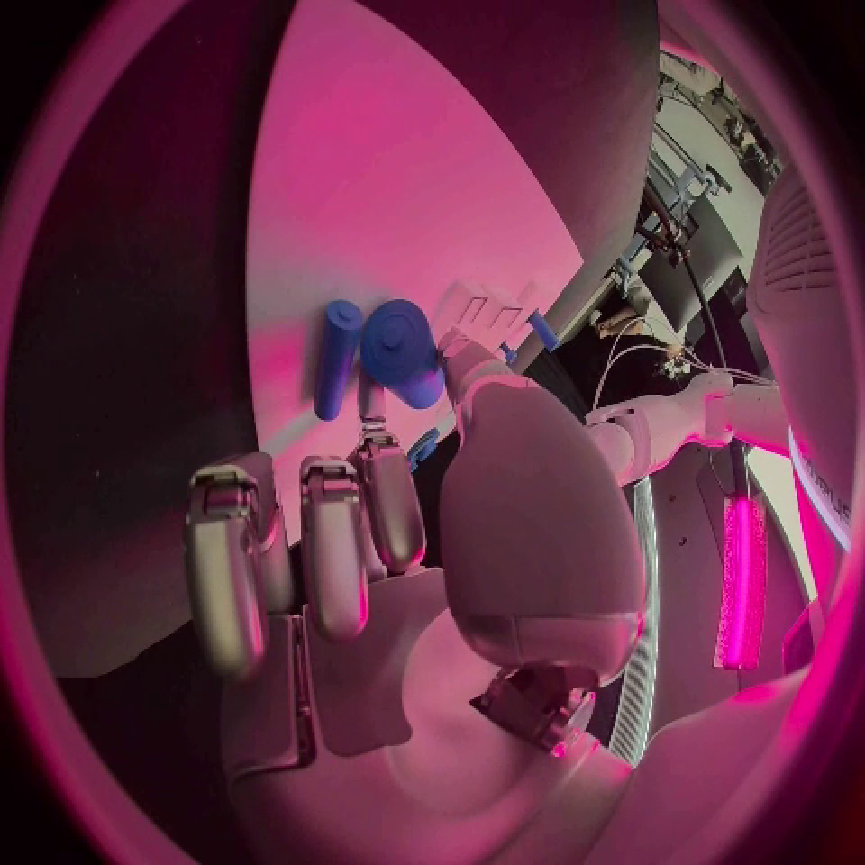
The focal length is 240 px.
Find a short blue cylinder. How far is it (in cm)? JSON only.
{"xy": [343, 323], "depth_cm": 8.0}
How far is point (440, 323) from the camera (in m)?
0.15
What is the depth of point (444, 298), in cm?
13.6
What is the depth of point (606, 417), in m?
0.34
